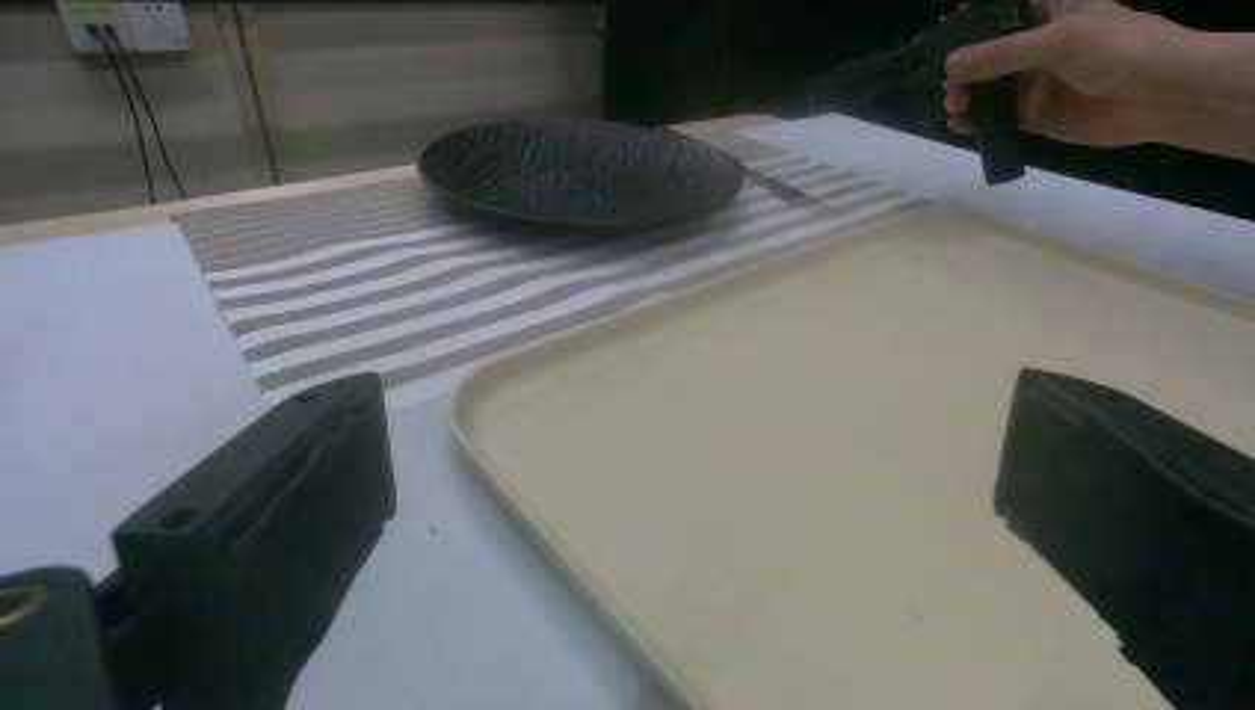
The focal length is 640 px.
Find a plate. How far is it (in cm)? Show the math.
Location: (554, 170)
Endpoints: (421, 173), (741, 173)
Apparent span = 741 − 421 = 320 px
Actual span ≈ 20.3 cm
Depth = focal length × actual span / apparent span = 640 × 20.3 / 320 = 40.6 cm
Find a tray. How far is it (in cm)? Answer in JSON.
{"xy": [735, 448], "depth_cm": 22.5}
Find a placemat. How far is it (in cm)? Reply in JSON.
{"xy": [368, 279], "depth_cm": 31.3}
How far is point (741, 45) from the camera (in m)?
1.317
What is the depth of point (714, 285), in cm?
30.8
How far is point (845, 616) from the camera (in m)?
0.171
